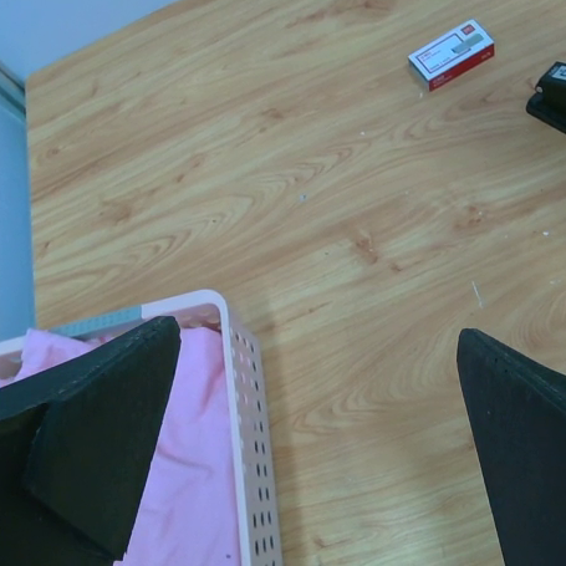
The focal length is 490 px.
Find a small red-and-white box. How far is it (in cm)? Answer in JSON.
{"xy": [465, 46], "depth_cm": 43.8}
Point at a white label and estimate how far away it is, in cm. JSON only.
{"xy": [565, 74], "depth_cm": 37.6}
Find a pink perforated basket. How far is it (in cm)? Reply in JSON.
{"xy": [203, 307], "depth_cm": 33.6}
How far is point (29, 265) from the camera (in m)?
0.544
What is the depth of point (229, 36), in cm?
54.9
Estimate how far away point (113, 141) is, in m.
0.536
